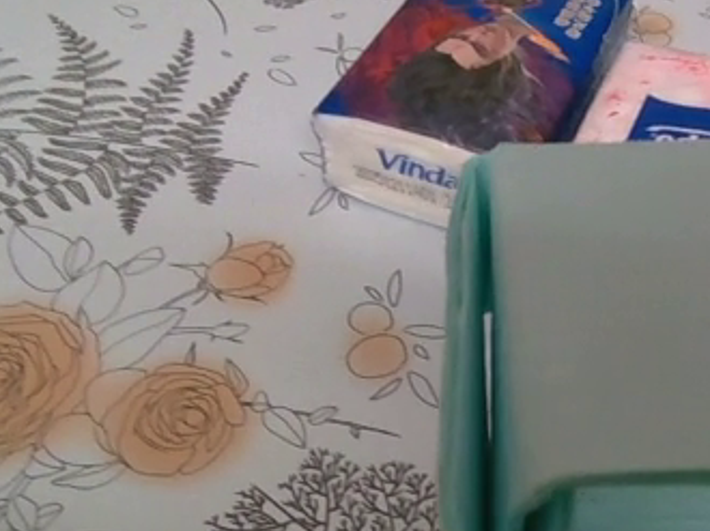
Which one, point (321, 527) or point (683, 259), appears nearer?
point (683, 259)

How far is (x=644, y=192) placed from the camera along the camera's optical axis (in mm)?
64

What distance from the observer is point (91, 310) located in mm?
196

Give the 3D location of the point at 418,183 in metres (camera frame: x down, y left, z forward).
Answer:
(-0.018, -0.014, 0.191)

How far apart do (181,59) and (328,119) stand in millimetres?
79

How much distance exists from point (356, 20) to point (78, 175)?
90 millimetres

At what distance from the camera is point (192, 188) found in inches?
8.59

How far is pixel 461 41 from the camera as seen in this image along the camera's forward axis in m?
0.197

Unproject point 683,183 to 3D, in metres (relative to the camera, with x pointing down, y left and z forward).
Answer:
(-0.007, -0.026, 0.064)

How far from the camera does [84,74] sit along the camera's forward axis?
0.253 metres

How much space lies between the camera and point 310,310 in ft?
0.619

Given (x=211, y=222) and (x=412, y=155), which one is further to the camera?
(x=211, y=222)

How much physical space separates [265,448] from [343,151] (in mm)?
70

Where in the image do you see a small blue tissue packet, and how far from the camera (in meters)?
[487, 50], 0.194 meters

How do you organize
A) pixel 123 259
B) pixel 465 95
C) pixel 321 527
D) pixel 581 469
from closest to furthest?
1. pixel 581 469
2. pixel 321 527
3. pixel 465 95
4. pixel 123 259

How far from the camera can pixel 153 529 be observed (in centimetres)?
15.9

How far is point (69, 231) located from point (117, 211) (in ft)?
0.038

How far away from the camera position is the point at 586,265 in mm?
58
